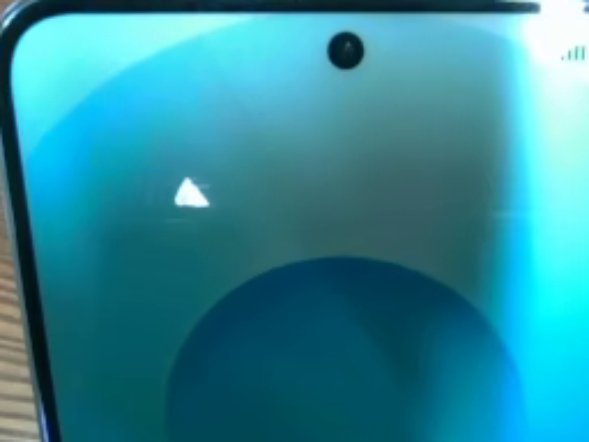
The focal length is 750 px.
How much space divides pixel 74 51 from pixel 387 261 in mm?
35

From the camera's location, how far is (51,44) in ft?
0.232

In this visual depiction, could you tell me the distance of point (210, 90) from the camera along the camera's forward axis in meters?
0.071

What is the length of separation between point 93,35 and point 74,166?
0.48 inches

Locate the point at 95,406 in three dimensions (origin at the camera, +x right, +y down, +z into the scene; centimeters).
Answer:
(-2.1, 2.0, 8.0)

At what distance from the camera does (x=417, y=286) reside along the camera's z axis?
75 mm

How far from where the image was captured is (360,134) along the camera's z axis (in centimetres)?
7.1

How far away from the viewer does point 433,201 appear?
7.2cm

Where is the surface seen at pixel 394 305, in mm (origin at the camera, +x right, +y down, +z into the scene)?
(10, 9, 76)

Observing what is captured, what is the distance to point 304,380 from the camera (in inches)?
3.08

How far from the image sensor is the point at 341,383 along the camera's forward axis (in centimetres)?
7.8

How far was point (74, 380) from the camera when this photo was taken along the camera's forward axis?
0.079 metres

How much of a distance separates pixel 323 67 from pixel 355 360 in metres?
0.030

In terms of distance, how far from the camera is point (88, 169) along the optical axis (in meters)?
0.073

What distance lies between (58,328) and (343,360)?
1.16 inches

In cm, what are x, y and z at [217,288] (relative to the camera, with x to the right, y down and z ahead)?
(-0.8, 0.7, 7.6)
